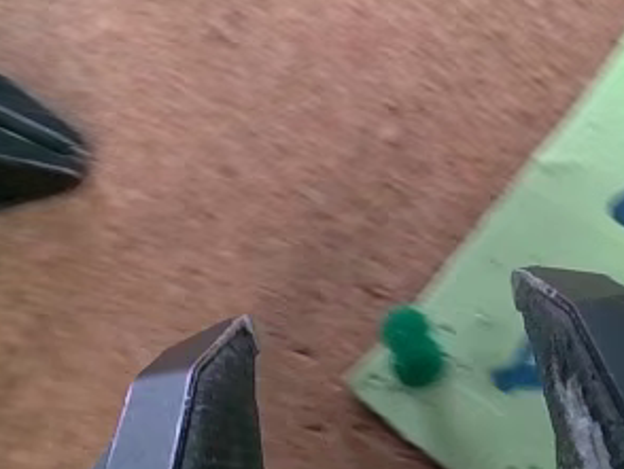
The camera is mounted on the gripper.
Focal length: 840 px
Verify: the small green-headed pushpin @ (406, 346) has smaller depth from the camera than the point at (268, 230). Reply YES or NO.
YES
